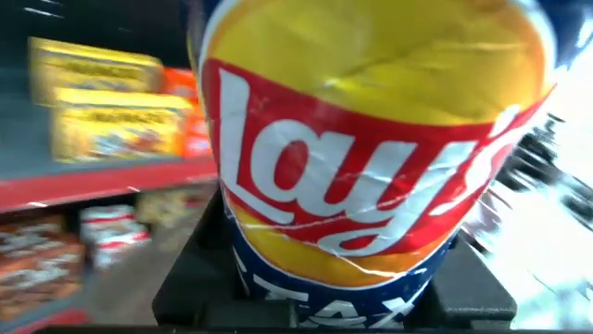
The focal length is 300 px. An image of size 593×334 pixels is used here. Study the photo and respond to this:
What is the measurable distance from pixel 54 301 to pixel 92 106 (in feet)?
1.587

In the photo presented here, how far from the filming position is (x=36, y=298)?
2.001 feet

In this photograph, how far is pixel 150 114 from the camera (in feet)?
1.539

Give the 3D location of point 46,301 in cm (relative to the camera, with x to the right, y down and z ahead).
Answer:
(-50.3, 27.9, 63.2)

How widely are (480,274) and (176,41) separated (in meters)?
0.731

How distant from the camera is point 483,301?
0.073m

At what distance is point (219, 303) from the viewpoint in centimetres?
7.0

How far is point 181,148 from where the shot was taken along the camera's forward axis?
1.774 feet

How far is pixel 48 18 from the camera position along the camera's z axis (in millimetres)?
529

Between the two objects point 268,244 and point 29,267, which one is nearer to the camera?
point 268,244

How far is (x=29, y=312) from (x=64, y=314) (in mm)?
63

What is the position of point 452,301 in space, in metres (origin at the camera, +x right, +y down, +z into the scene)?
(0.038, 0.032, 0.072)

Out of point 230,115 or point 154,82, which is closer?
point 230,115

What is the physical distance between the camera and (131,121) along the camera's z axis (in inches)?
18.02

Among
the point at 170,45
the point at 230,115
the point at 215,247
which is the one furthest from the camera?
the point at 170,45

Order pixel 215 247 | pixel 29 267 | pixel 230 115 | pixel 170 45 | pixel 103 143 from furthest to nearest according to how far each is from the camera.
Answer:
pixel 170 45 → pixel 29 267 → pixel 103 143 → pixel 215 247 → pixel 230 115

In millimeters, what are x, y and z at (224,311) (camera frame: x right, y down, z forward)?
(-15, 33, 68)

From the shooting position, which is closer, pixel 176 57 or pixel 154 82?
pixel 154 82

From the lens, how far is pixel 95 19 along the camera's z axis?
0.567m

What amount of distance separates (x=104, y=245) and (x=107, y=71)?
348 mm

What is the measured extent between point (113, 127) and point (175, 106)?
0.094m

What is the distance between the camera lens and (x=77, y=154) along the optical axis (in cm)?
44.8
